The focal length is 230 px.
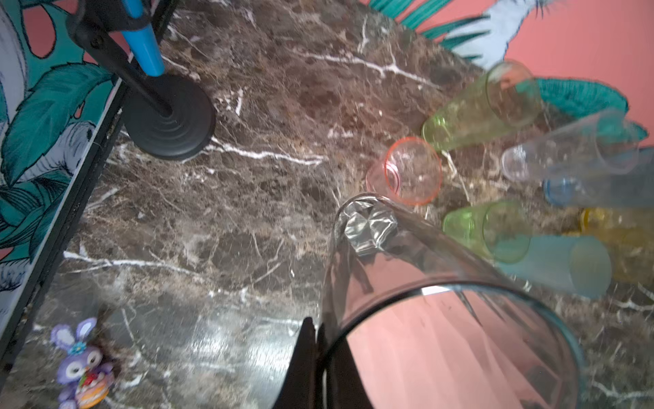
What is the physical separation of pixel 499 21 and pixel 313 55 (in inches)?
12.52

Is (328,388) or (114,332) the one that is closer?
(328,388)

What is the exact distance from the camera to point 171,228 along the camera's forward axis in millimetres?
319

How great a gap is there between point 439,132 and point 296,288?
328 mm

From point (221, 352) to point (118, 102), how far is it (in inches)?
15.29

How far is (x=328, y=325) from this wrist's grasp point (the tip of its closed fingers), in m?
0.020

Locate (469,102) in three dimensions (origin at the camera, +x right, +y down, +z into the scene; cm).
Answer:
(19.7, -11.8, 30.3)

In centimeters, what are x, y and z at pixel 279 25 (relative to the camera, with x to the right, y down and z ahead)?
(-6.7, -26.4, 37.8)

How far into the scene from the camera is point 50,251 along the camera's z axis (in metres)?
0.326

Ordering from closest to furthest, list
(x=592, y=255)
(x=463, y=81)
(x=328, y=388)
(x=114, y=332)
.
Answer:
(x=328, y=388) → (x=114, y=332) → (x=592, y=255) → (x=463, y=81)

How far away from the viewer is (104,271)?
0.978 feet

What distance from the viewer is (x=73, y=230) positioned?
29.6cm

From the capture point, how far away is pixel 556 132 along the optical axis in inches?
14.02

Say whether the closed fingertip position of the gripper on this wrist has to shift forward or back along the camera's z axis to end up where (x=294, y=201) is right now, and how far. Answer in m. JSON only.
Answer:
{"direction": "forward", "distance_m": 0.262}

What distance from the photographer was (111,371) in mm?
288

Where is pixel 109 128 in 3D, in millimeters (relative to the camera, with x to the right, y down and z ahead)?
(-324, -99, 353)

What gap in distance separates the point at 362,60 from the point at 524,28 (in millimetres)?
273

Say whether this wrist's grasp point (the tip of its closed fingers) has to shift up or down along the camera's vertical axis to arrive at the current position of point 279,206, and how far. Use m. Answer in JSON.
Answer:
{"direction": "up", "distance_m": 0.039}

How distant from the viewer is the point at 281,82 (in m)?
0.370

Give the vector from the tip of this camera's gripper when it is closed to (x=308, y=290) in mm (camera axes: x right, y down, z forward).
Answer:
(-17, 81, 255)

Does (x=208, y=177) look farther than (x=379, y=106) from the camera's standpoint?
No

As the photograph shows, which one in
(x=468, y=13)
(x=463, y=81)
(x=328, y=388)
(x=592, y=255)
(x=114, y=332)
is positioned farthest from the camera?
(x=463, y=81)

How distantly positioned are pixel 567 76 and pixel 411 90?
30.8 centimetres

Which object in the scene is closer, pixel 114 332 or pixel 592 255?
pixel 114 332

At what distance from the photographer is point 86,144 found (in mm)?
344

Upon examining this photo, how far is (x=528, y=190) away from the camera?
0.451m

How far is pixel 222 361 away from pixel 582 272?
0.503 metres
